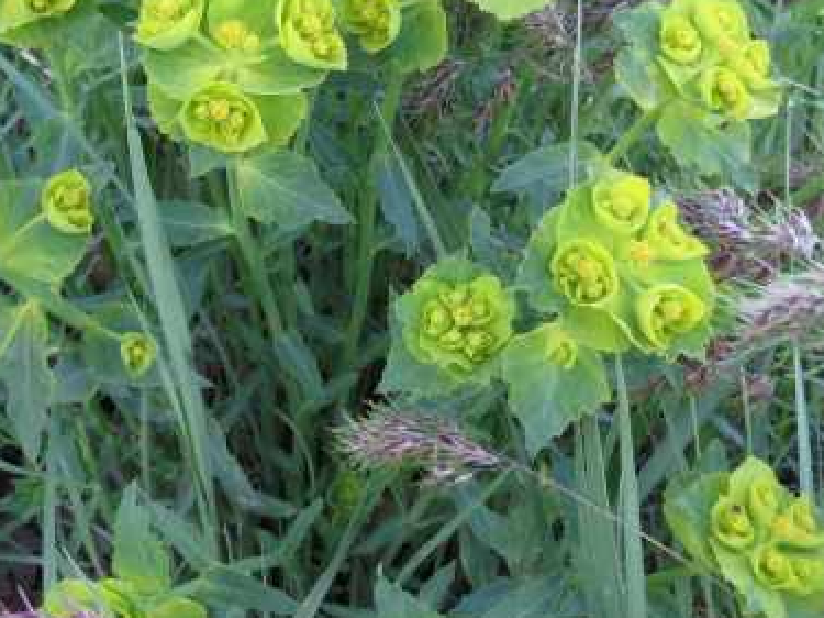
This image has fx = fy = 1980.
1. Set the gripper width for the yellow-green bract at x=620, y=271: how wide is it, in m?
0.054 m
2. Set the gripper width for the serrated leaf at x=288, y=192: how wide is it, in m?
0.021 m
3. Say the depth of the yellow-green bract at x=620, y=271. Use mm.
515 mm
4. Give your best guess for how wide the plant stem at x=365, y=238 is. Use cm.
0.5 cm
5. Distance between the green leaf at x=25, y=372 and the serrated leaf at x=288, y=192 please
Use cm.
9.1 cm
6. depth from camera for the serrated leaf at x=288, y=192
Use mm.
552 mm
